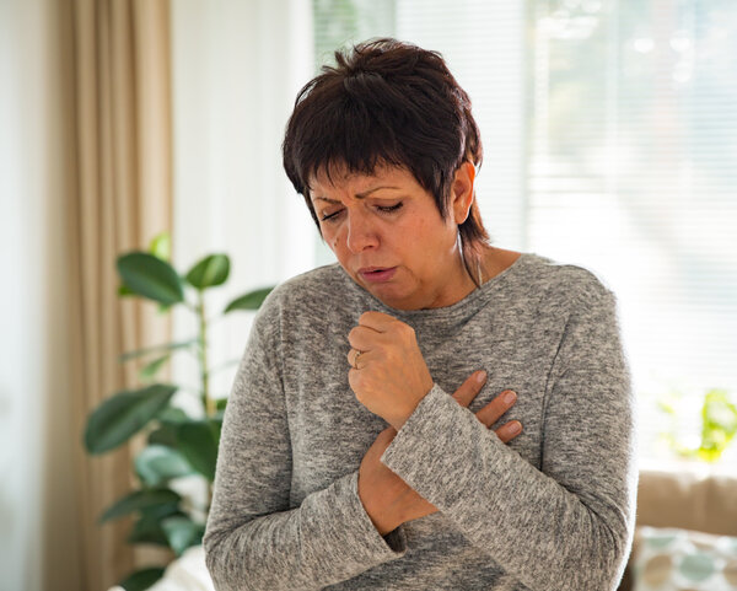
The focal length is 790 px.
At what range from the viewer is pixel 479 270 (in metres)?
1.11

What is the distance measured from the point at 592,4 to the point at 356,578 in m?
2.01

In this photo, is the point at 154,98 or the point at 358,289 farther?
the point at 154,98

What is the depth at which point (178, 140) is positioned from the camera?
267cm

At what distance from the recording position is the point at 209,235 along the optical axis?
2.68 metres

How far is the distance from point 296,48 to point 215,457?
1363 millimetres

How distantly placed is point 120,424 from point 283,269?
2.56ft

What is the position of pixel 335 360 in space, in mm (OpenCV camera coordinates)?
(-44, 89, 1080)

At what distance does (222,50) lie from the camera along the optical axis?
8.61 ft

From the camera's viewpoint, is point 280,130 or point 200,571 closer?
point 200,571

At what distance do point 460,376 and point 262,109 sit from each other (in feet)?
5.84

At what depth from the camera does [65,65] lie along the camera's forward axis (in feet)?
8.63

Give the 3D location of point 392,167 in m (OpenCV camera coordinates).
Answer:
(0.03, -0.15, 0.94)

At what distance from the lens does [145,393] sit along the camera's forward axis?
2.18 m

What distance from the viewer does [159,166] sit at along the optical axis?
2664 mm

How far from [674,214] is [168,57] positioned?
1732mm

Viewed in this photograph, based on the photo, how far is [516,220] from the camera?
2588mm

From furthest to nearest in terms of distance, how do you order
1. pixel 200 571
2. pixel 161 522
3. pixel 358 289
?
pixel 161 522 → pixel 200 571 → pixel 358 289

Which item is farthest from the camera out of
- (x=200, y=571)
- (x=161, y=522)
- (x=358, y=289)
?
(x=161, y=522)

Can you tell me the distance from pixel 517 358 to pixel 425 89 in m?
0.36

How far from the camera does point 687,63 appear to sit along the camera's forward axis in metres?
2.39

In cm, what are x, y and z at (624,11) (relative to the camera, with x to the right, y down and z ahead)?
(78, -87, 242)
